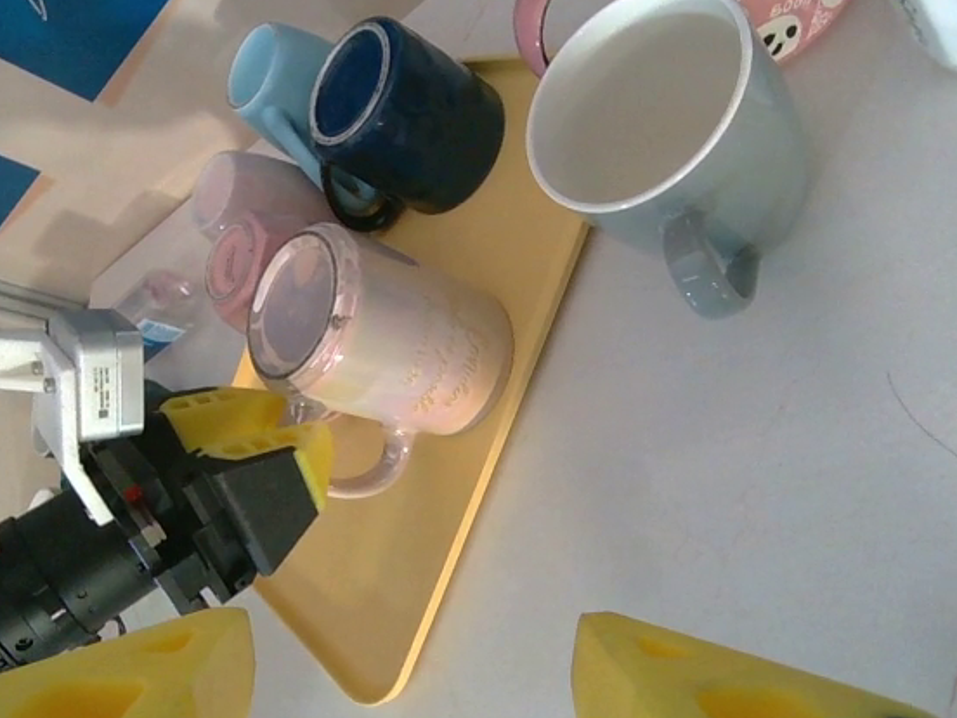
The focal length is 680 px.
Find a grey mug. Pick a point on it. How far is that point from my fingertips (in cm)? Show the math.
Where the fingertips would meet: at (413, 640), depth ≈ 9.4 cm
Grey mug: at (668, 127), depth ≈ 23.0 cm
Ahead = object depth − fingertip depth = 23.0 − 9.4 = 13.6 cm
Right of the fingertips ≈ 8.8 cm
Down from the fingertips ≈ -12.5 cm
Distance = √(ahead² + right² + down²) = √(13.6² + 8.8² + (-12.5)²) = 20.5 cm
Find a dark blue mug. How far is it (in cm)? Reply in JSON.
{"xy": [404, 111], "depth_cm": 36.2}
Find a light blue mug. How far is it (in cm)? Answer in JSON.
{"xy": [269, 66], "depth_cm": 41.1}
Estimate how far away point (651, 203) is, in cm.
21.8
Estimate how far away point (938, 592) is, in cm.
22.5
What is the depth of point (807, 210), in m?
0.277
